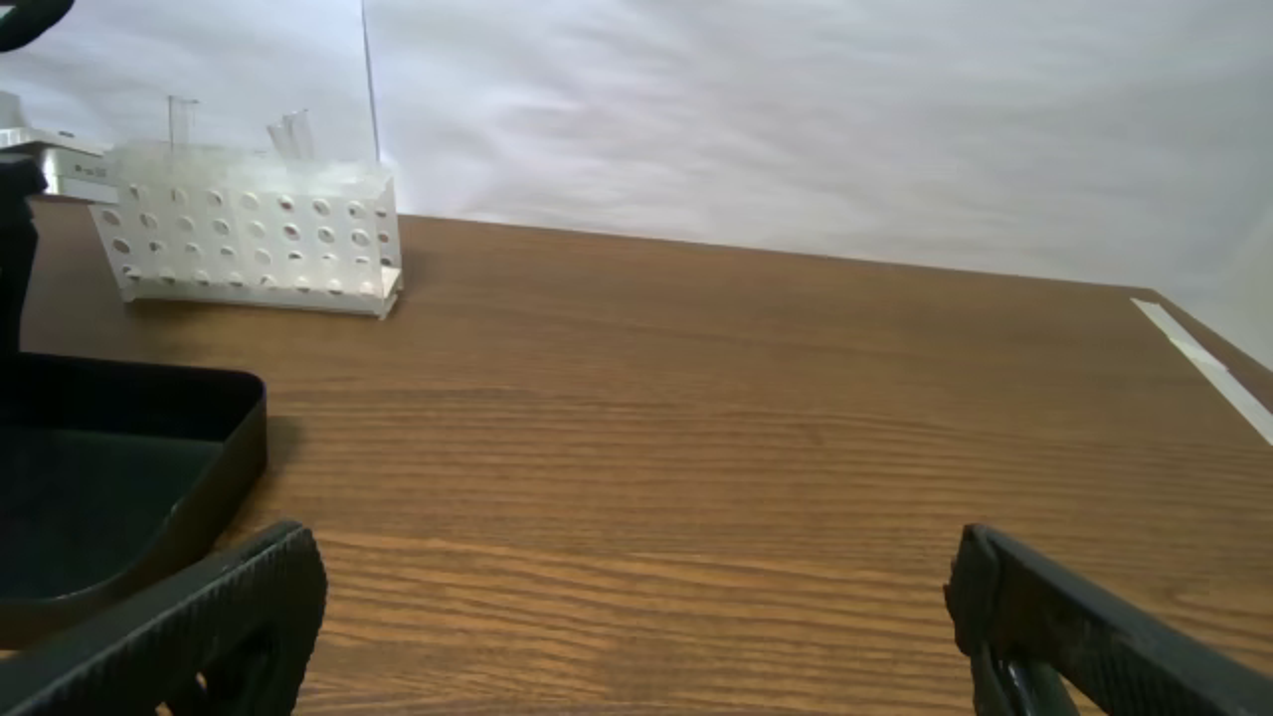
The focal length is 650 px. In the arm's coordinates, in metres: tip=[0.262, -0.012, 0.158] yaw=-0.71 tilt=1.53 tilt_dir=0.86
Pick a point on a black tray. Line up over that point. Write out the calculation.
Black tray: at (130, 436)
Spot straight below the gripper: below the picture
Gap right in the picture ≈ -0.250 m
Gap up in the picture ≈ 0.194 m
Picture right, in the arm's axes = (cos(yaw), sin(yaw)) = (cos(-0.71), sin(-0.71)) = (0.758, -0.652)
Picture up, in the arm's axes = (-sin(yaw), cos(yaw)) = (0.652, 0.758)
Move = gap right × picture right + gap up × picture up = -0.250 × (0.758, -0.652) + 0.194 × (0.652, 0.758) = (-0.063, 0.310) m
Target = tip + move = (0.262, -0.012) + (-0.063, 0.310) = (0.199, 0.298) m
Length of the move = √((-0.063)² + 0.310²) = 0.316 m
Already lined up (within 0.02 m)? 0.316 ≥ 0.02, so no
